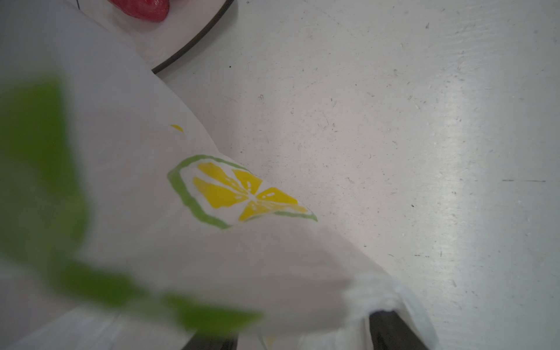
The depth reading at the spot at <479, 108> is 14.6 centimetres.
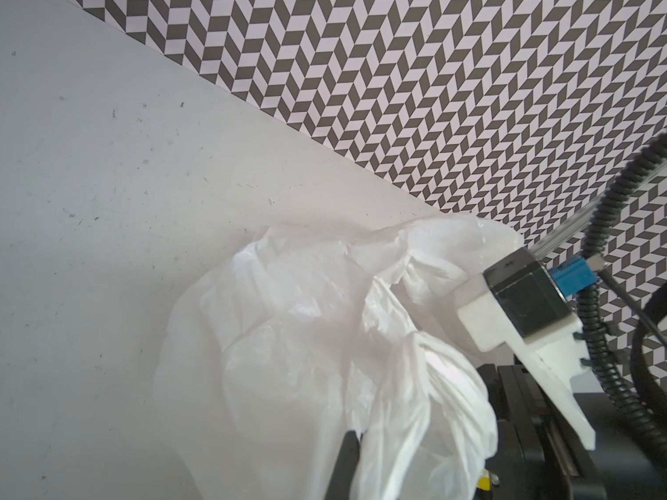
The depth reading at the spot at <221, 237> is 31.7 centimetres.
